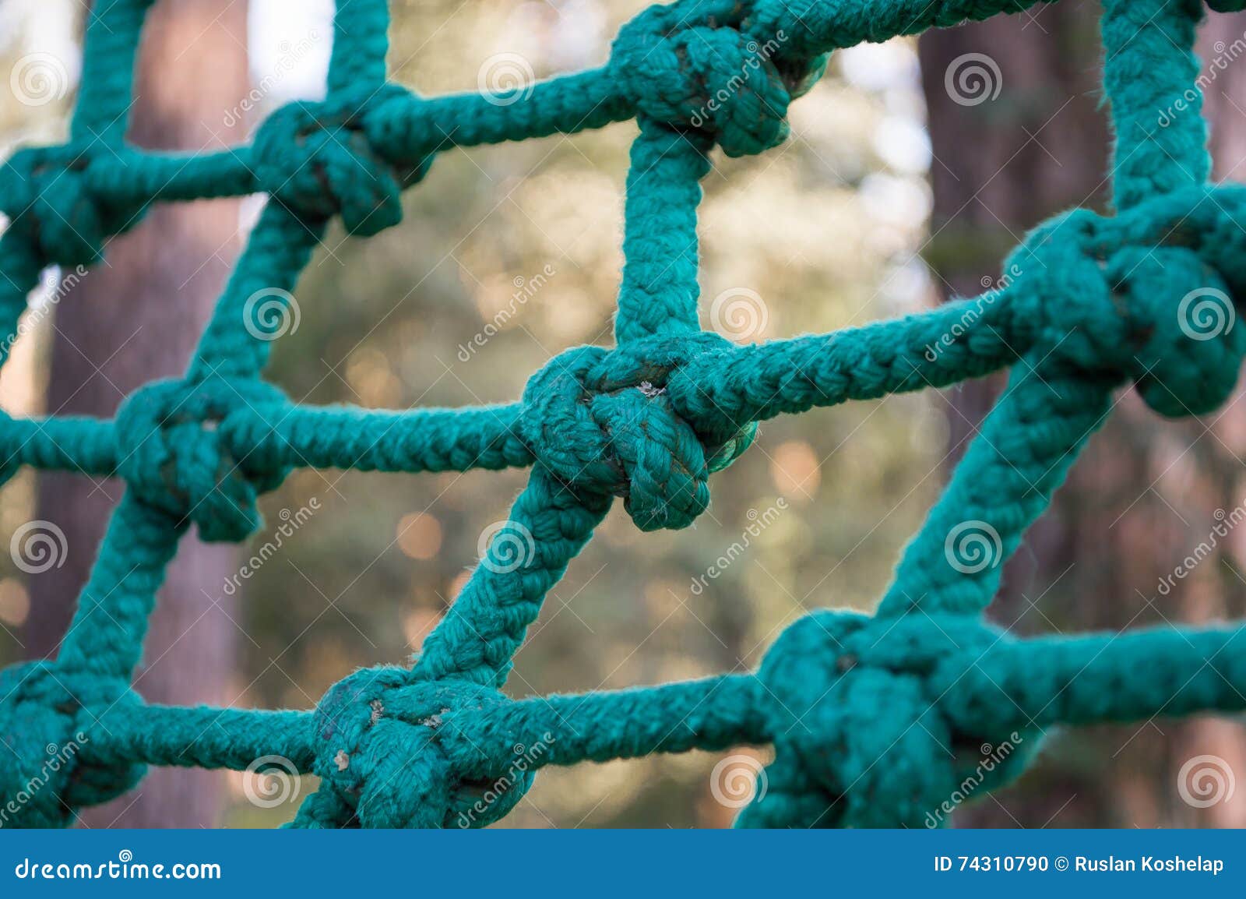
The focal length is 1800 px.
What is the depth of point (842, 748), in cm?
38.5
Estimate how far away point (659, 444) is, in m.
0.442
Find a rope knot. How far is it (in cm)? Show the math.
Location: (870, 724)
Opposite edges: (740, 818), (1000, 639)
Size in the image = √((1000 − 740)² + (818 − 639)²) = 316 px
Physical size ≈ 6.8 cm
Depth = focal length × physical size ÷ size in the image = 1800 × 6.8 ÷ 316 = 38.7 cm
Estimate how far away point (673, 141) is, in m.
0.481
